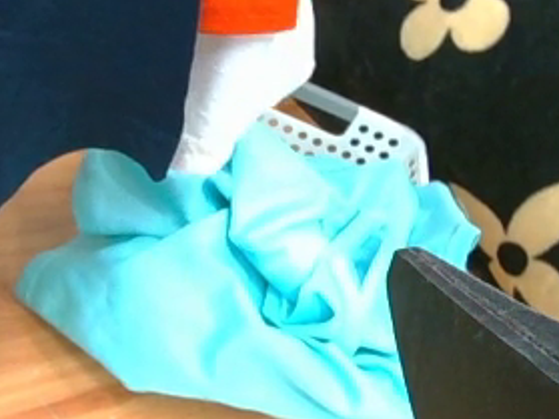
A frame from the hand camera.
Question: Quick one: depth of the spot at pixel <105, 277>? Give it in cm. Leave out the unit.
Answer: 46.8

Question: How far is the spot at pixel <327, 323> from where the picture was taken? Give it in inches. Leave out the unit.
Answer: 18.9

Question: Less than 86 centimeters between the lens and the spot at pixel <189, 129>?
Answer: yes

